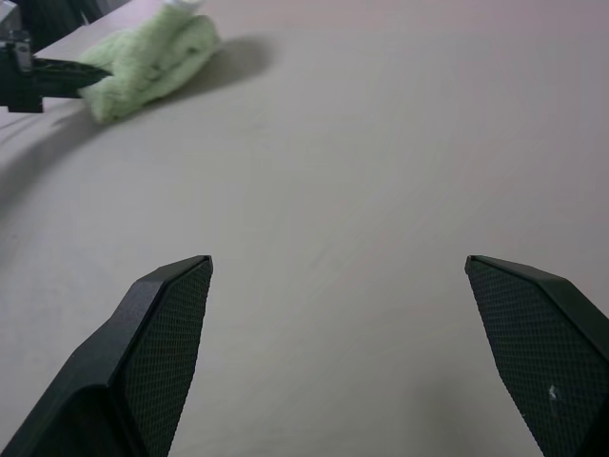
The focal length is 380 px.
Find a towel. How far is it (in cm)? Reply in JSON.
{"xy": [151, 59], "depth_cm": 33.3}
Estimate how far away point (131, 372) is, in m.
0.059
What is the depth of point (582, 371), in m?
0.061
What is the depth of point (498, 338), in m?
0.088
